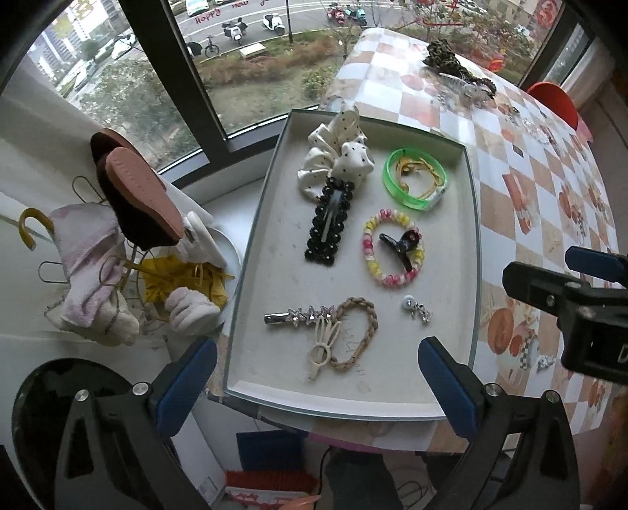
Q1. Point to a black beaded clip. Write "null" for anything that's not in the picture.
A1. x=330, y=223

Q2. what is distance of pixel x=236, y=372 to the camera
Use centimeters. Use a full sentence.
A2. The distance between the lens and pixel x=236, y=372 is 19.6 cm.

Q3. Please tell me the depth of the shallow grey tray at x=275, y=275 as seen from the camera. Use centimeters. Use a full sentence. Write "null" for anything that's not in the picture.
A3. The shallow grey tray at x=275, y=275 has a depth from the camera of 22.3 cm.

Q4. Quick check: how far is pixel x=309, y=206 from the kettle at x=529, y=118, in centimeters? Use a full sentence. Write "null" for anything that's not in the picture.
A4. null

